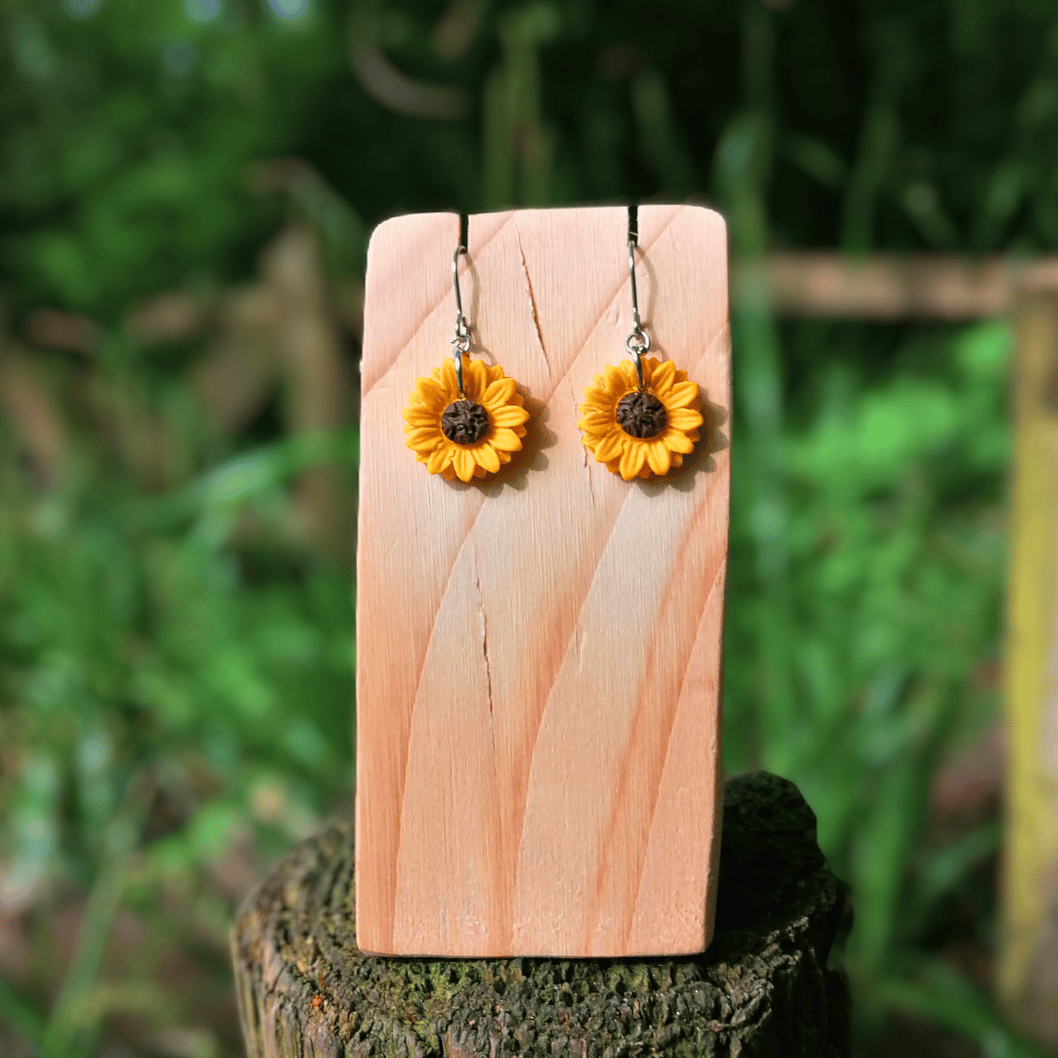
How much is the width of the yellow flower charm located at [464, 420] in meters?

It measures about 0.020 m.

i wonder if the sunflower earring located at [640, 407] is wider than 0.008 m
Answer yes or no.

Yes.

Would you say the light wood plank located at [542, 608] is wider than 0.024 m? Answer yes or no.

Yes.

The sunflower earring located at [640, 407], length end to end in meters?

Estimated 0.038 m.

